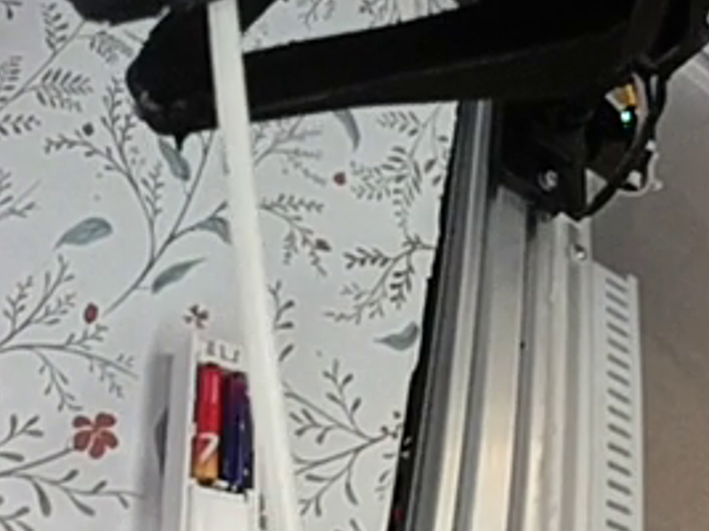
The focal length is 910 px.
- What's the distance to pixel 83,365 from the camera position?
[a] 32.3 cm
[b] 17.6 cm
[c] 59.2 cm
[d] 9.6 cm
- a
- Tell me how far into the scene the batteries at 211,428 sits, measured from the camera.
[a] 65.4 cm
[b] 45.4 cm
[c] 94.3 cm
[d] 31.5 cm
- d
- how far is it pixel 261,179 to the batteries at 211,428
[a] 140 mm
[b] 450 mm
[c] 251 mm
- a
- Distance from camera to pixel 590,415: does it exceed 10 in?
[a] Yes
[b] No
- a
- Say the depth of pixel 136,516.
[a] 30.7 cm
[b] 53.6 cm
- a
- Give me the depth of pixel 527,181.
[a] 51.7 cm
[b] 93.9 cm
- a
